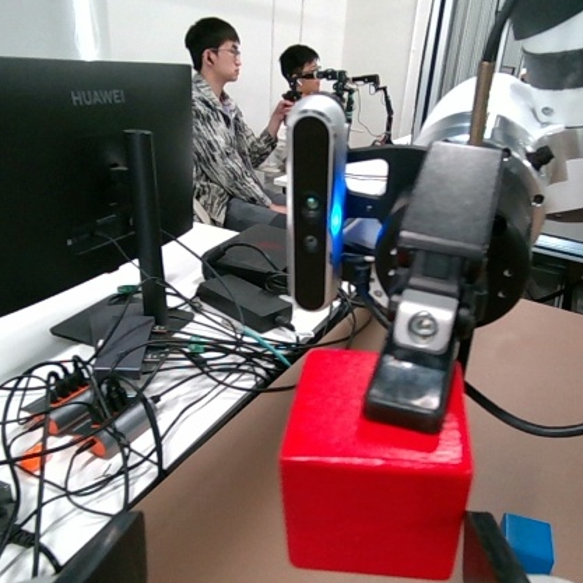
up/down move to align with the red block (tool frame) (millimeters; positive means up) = +12
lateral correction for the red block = right
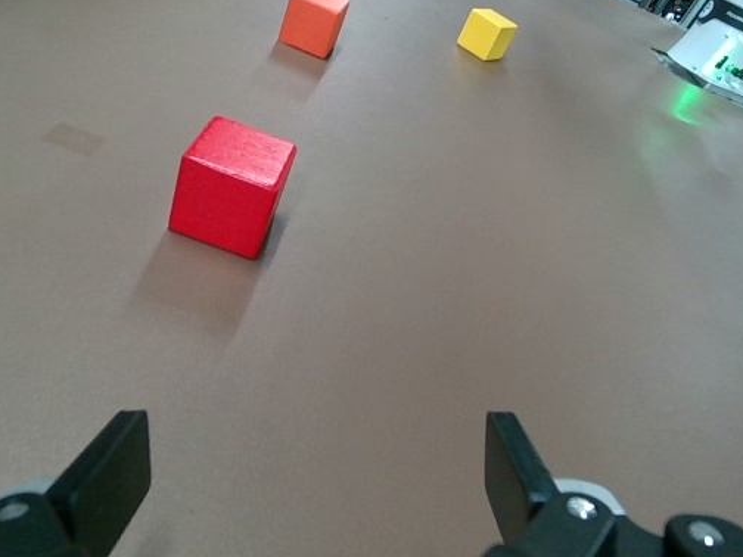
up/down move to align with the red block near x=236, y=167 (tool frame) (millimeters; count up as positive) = +73
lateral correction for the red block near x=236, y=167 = left
